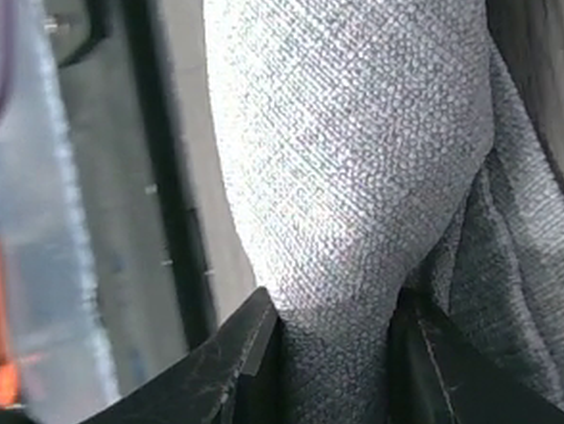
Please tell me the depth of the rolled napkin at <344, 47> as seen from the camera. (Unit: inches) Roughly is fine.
5 inches
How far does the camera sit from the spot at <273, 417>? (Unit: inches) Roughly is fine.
4 inches
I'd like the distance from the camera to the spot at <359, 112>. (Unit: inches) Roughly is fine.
5 inches
